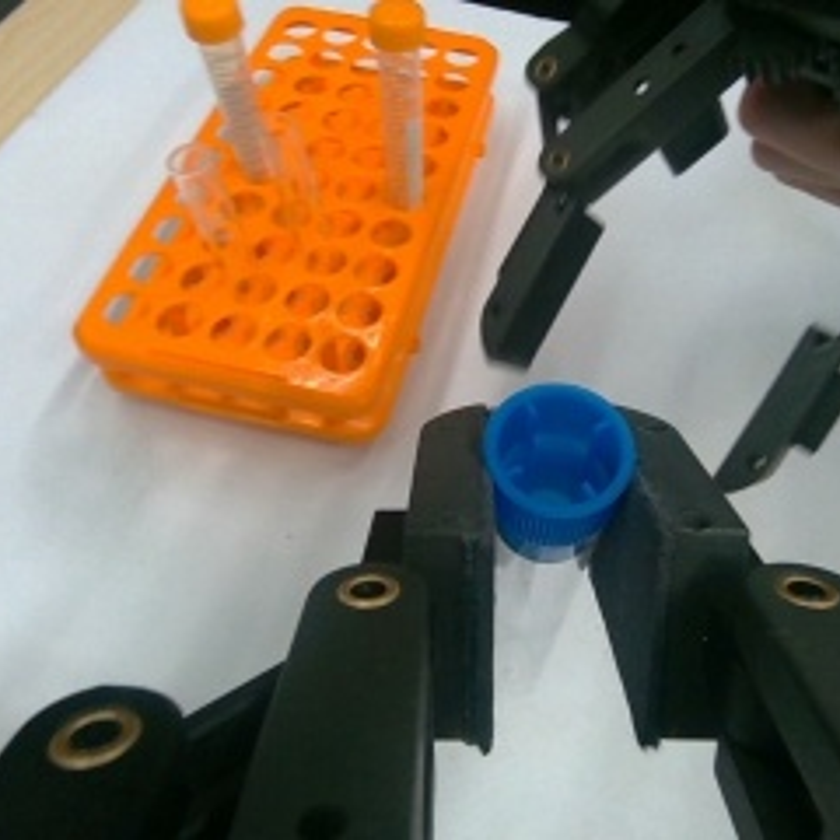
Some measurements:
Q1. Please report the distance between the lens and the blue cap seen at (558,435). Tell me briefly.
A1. The blue cap seen at (558,435) is at a depth of 9.9 cm.

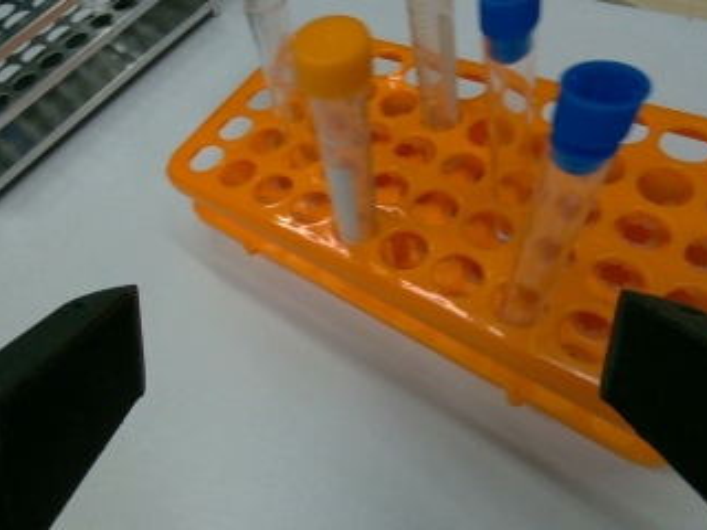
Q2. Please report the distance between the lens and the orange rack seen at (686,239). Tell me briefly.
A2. The orange rack seen at (686,239) is at a depth of 15.9 cm.

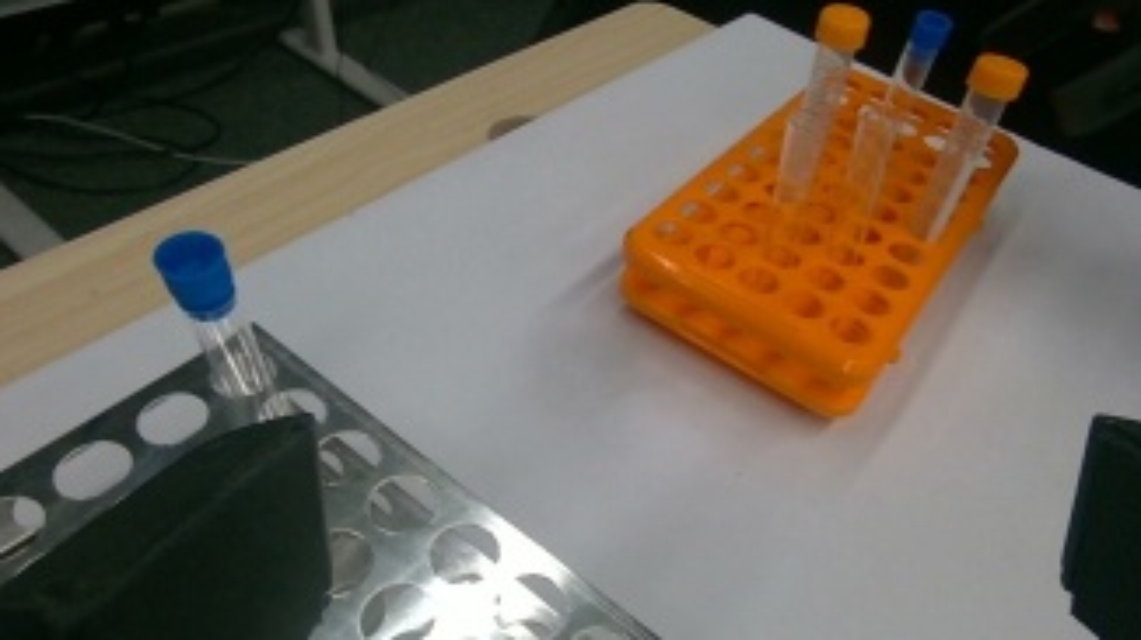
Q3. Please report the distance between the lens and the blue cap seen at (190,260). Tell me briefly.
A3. The blue cap seen at (190,260) is at a depth of 18.9 cm.

